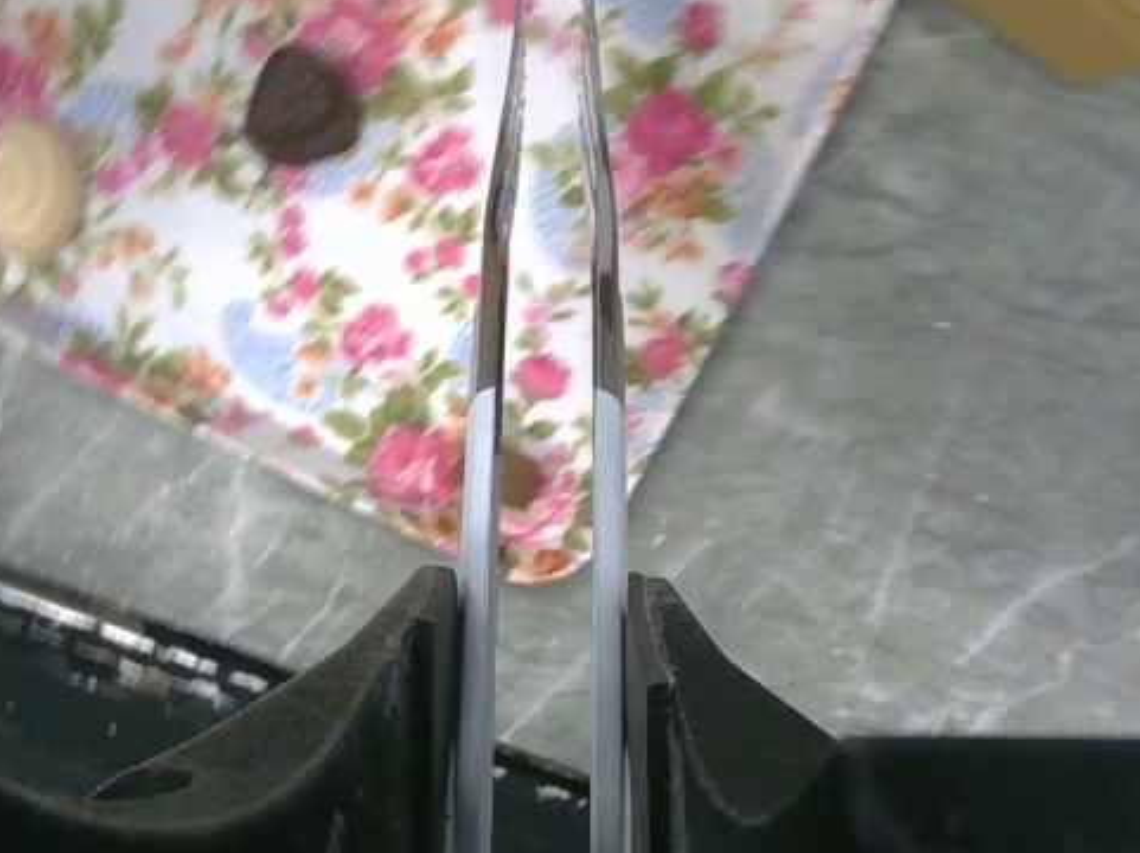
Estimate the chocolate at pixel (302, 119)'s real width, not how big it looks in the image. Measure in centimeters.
approximately 3.0 cm
